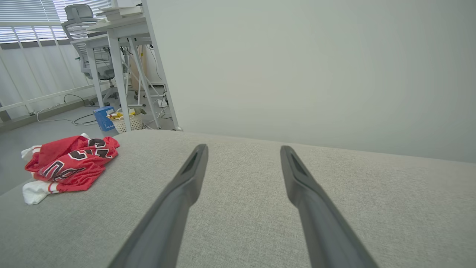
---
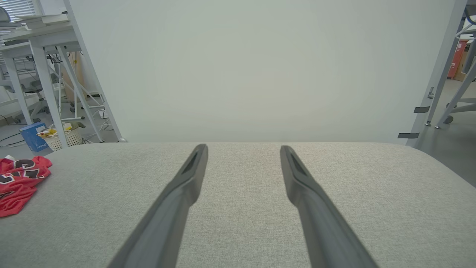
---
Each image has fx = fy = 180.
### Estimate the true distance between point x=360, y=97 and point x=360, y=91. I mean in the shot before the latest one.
Around 16 mm

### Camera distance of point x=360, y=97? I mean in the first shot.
Around 521 mm

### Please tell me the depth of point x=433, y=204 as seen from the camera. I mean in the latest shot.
Around 268 mm

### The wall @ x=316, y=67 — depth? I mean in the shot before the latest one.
Around 534 mm

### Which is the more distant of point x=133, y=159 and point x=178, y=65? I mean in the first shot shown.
Point x=178, y=65

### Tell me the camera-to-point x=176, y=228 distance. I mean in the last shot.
Around 68 mm

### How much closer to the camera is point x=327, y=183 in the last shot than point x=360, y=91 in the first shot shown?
192 mm

